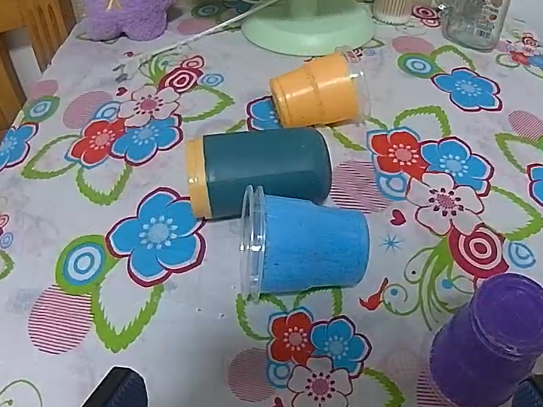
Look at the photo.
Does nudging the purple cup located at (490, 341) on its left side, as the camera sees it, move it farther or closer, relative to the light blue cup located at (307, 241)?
farther
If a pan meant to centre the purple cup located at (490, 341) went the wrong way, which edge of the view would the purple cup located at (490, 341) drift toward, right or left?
right
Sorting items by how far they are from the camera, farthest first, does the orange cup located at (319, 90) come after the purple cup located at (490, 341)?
no
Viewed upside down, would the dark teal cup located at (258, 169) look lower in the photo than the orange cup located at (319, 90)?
no
